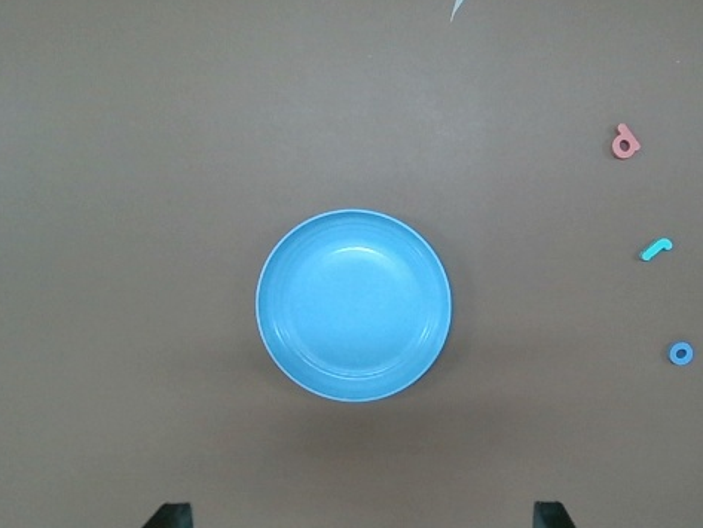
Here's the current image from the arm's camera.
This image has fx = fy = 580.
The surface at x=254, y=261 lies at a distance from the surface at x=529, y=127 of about 0.315 m.
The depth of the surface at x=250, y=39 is 0.596 m.
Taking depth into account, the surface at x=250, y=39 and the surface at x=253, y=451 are 0.431 m apart.
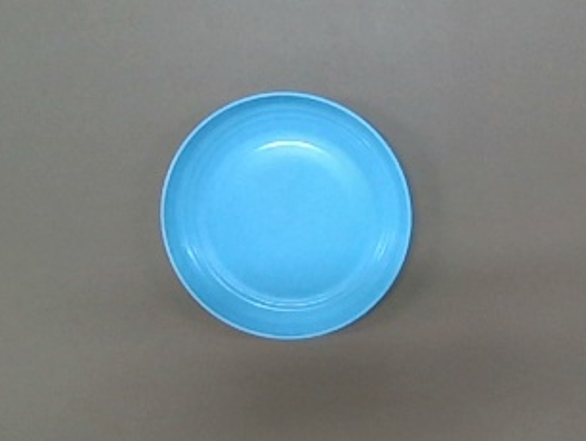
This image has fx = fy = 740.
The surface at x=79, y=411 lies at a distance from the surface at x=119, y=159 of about 0.222 m.
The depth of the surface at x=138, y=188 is 0.623 m.
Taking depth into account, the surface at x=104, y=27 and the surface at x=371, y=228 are 0.266 m apart.
